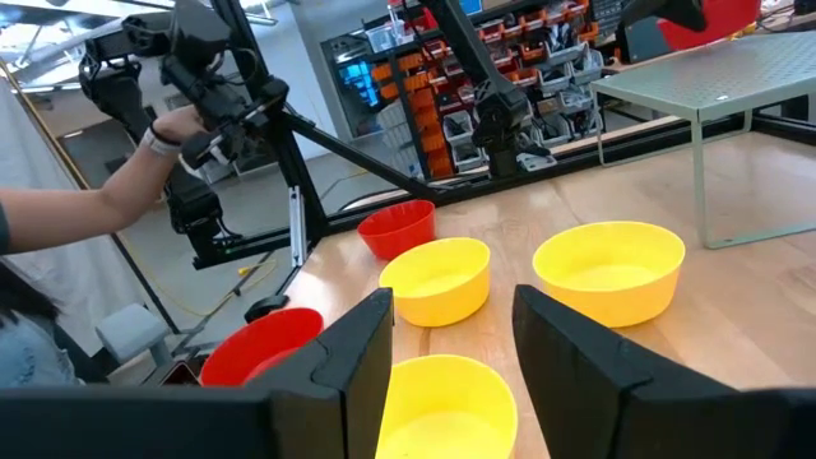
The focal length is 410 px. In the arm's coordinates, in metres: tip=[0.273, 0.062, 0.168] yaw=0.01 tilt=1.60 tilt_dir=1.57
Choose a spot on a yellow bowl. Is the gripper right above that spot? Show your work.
Yellow bowl: at (607, 263)
Spot straight below the gripper: below the picture
Offset right in the picture ~ 0.139 m
Offset up in the picture ~ 0.276 m
Picture right, in the arm's axes = (cos(yaw), sin(yaw)) = (cos(0.01), sin(0.01)) = (1.000, 0.010)
Picture up, in the arm's axes = (-sin(yaw), cos(yaw)) = (-0.010, 1.000)
Move = offset right * picture right + offset up * picture up = 0.139 * (1.000, 0.010) + 0.276 * (-0.010, 1.000) = (0.136, 0.277) m
New position = tip + move = (0.273, 0.062) + (0.136, 0.277) = (0.409, 0.339) m
Length of the move = sqrt(0.136**2 + 0.277**2) = 0.309 m
Lined up (within 0.02 m)? 0.309 >= 0.02, so no
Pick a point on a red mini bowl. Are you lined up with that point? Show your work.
Red mini bowl: at (276, 335)
Spot straight below the gripper: below the picture
Offset right in the picture ~ -0.209 m
Offset up in the picture ~ 0.282 m
Picture right, in the arm's axes = (cos(yaw), sin(yaw)) = (cos(0.01), sin(0.01)) = (1.000, 0.010)
Picture up, in the arm's axes = (-sin(yaw), cos(yaw)) = (-0.010, 1.000)
Move = offset right * picture right + offset up * picture up = -0.209 * (1.000, 0.010) + 0.282 * (-0.010, 1.000) = (-0.212, 0.280) m
New position = tip + move = (0.273, 0.062) + (-0.212, 0.280) = (0.061, 0.342) m
Length of the move = sqrt((-0.212)**2 + 0.280**2) = 0.351 m
Lined up (within 0.02 m)? 0.351 >= 0.02, so no
